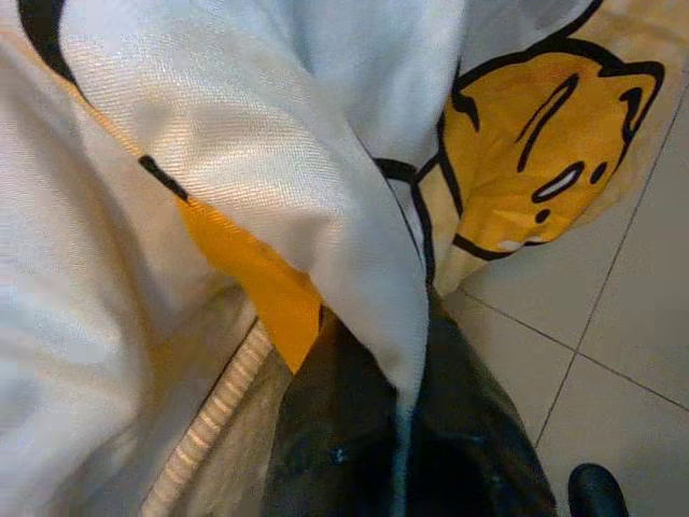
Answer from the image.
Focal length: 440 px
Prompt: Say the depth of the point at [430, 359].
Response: 6.4 centimetres

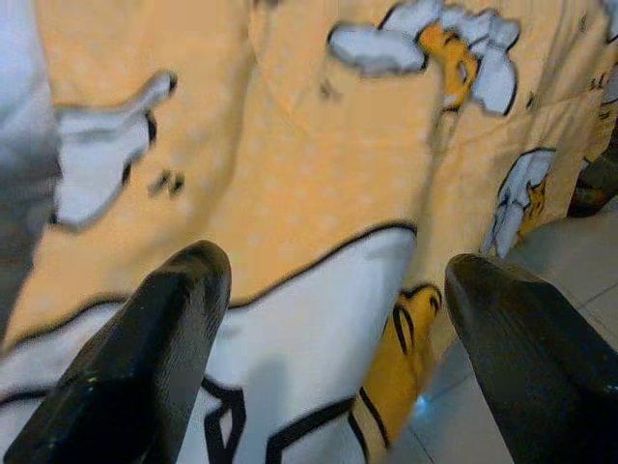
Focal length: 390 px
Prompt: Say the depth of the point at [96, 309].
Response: 19.6 centimetres

